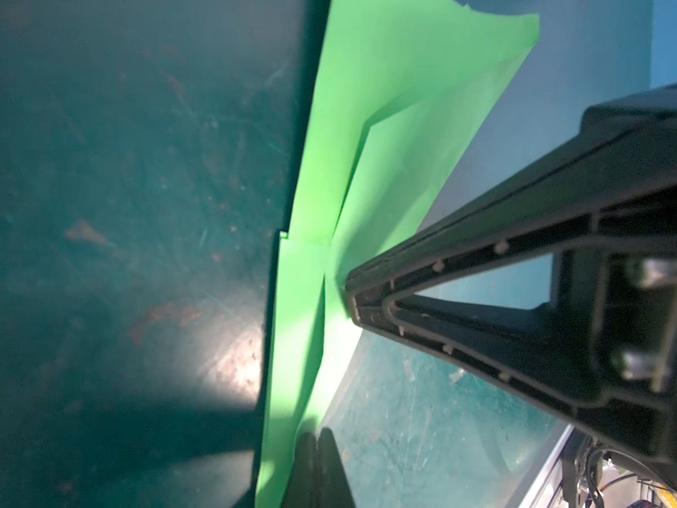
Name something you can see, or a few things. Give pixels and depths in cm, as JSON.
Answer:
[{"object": "paper", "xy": [398, 87], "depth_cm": 11.0}]

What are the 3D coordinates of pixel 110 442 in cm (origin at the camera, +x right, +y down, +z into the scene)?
(-5.3, 4.1, 6.0)

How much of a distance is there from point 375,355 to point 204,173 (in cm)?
8.7

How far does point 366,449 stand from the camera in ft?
0.37

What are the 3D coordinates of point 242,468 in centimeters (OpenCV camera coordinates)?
(-2.9, 6.0, 8.0)

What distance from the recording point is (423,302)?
9.1 centimetres

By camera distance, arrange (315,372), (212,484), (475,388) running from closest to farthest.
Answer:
(212,484) → (315,372) → (475,388)

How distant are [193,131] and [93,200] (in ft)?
0.09

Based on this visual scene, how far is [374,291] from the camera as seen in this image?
0.10 metres

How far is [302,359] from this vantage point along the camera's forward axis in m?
0.09

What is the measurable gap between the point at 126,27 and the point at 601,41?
36.7cm

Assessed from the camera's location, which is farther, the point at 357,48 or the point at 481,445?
the point at 481,445

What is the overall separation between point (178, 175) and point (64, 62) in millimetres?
28

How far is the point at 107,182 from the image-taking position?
0.196 feet

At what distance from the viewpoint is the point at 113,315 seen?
60 mm

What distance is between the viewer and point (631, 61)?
1.122ft

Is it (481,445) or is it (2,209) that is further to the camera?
(481,445)

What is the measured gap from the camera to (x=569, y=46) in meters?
0.23
